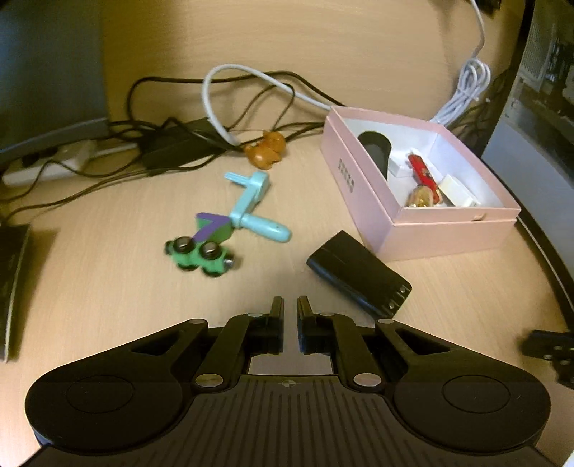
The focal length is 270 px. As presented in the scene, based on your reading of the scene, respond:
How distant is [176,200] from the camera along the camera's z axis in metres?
0.27

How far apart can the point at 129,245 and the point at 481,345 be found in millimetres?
343

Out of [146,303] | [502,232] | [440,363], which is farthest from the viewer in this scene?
[502,232]

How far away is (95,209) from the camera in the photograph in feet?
0.81

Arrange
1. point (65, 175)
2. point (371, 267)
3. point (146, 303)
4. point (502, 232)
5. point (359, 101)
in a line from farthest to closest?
point (359, 101)
point (65, 175)
point (502, 232)
point (371, 267)
point (146, 303)

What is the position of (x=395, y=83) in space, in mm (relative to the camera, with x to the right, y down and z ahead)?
(169, -240, 351)

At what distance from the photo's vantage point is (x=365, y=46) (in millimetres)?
303

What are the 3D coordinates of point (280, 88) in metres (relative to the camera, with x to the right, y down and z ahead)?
(-0.011, -0.205, 0.338)

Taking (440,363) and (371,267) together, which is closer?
(440,363)

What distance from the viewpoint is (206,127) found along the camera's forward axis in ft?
1.03

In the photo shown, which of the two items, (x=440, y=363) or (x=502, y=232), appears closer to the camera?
(x=440, y=363)

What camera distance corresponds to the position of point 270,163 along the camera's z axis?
31.5cm

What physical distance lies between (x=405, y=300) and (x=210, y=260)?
16.7cm

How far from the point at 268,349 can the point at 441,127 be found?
41.4cm

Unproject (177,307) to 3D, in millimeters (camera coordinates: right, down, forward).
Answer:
(-85, 55, 189)

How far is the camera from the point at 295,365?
0.563 feet

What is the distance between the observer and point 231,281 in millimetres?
212

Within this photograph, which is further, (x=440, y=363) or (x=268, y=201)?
(x=268, y=201)

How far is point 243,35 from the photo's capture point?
0.27 metres

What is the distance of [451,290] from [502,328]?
78 mm

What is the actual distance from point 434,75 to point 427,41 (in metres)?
0.06

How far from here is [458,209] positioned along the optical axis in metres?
0.21

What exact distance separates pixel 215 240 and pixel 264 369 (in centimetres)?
11.5
